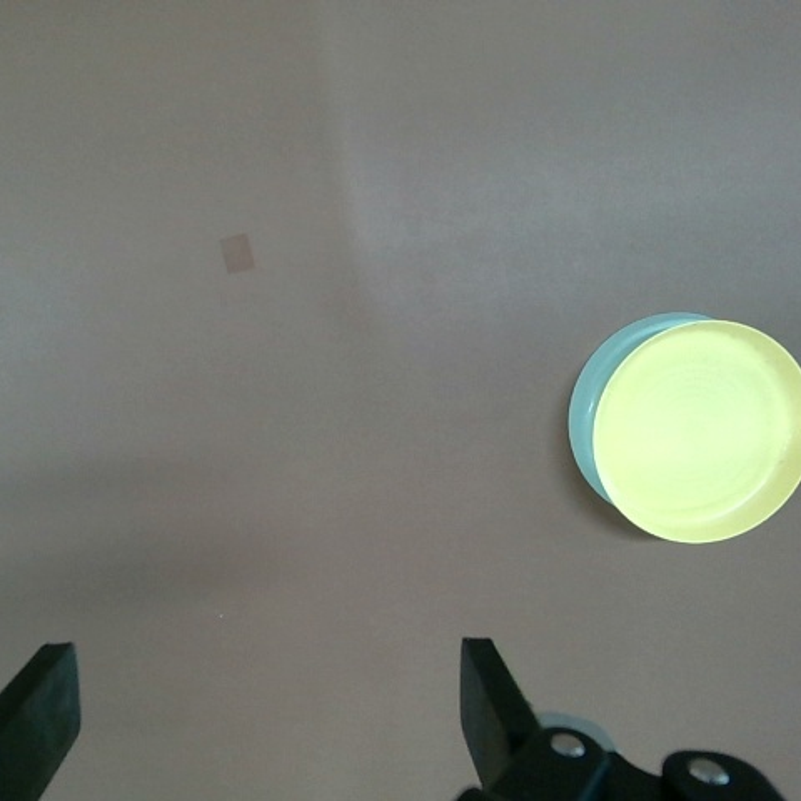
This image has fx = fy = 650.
How wide should I open the fingers to get around the yellow plate at 705,416?
Answer: Around 7.1 in.
From where this photo was taken, how far away is the yellow plate at 705,416?
Answer: Around 21.1 in.
